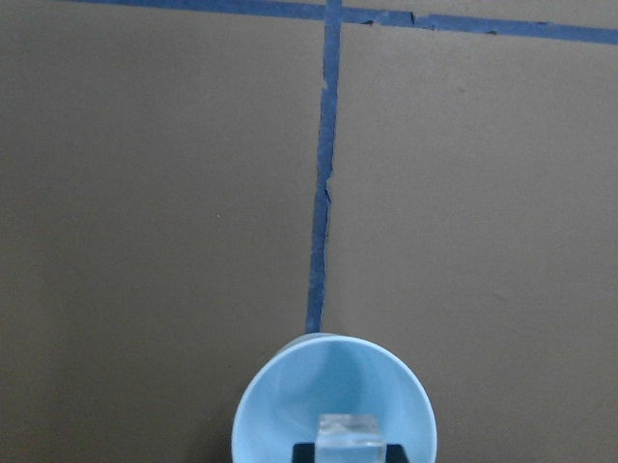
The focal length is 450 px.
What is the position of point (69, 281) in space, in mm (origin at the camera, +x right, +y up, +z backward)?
(-134, -28, -248)

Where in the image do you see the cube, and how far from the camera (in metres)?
[352, 430], 0.155 metres

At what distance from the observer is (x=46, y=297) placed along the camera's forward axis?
247mm

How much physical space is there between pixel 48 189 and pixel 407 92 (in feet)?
0.704

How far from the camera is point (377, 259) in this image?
0.257 meters

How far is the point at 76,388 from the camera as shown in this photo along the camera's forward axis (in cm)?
24.4

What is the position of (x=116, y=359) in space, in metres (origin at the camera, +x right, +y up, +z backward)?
(-0.107, -0.071, -0.246)

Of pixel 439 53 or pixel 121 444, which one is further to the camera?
pixel 439 53

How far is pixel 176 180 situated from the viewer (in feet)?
0.838

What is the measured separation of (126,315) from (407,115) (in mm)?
198

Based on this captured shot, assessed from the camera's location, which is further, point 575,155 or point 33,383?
point 575,155

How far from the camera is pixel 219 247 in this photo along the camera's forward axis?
0.832 ft

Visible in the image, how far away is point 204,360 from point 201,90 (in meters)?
0.155

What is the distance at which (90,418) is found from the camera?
24.3cm

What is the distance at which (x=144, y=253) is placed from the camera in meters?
0.251

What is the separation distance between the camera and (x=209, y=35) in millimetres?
263

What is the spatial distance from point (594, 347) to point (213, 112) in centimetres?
26.0

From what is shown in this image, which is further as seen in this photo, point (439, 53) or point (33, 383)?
point (439, 53)
